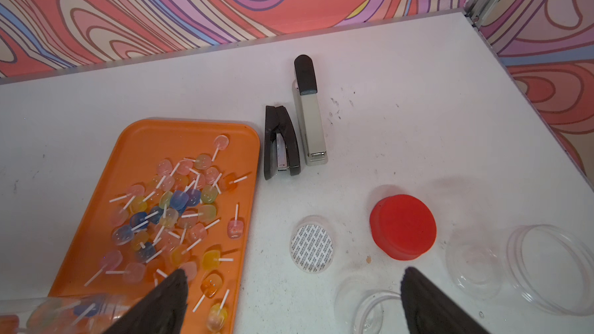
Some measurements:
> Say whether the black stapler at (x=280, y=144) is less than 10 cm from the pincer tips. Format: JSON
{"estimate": false}
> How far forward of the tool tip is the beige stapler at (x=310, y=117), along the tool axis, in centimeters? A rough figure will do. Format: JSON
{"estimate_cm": 23}
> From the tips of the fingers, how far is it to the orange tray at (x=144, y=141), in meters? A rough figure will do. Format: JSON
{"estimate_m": 0.35}
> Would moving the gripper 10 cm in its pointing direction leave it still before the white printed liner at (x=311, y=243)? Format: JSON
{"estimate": true}
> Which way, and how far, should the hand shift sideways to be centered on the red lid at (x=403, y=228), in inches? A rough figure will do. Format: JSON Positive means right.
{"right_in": 5}
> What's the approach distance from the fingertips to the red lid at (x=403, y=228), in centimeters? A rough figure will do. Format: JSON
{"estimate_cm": 13}
